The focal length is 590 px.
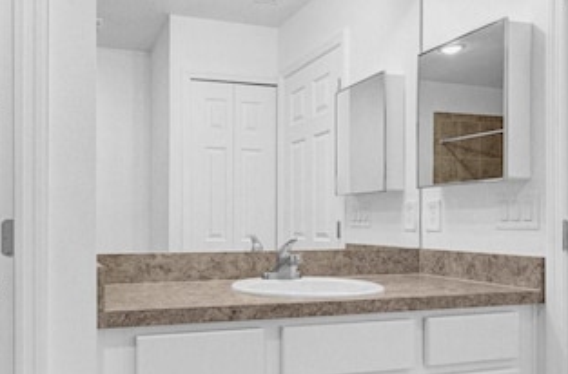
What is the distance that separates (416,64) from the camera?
2.40 meters

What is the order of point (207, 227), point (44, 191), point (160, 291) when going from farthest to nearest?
point (207, 227) → point (160, 291) → point (44, 191)

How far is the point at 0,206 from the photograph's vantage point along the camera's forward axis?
1.27 metres

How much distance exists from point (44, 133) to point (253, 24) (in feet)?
3.80

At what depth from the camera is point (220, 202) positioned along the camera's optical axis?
2.10 meters

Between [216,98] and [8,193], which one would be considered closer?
[8,193]

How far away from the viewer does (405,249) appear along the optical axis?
237 cm

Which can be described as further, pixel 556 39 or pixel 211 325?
pixel 556 39

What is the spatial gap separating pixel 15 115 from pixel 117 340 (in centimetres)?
55

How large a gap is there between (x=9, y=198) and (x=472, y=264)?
60.3 inches

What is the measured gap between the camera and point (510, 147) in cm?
190

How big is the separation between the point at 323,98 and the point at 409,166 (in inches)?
16.6

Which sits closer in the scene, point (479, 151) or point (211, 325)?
point (211, 325)

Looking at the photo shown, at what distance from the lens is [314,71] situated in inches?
89.5

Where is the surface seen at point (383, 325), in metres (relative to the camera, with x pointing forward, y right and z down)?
(1.62, 0.26, 0.38)

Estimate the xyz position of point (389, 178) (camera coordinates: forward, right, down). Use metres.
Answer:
(2.37, 0.40, -0.03)

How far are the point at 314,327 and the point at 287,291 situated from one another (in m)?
0.27

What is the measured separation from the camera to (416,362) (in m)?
1.67

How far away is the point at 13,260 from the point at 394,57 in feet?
5.56

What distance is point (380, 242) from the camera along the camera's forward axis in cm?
238

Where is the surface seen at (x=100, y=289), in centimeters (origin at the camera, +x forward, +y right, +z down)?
(132, -42, 24)

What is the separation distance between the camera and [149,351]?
4.35 ft

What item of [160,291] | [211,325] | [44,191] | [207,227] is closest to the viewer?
[44,191]
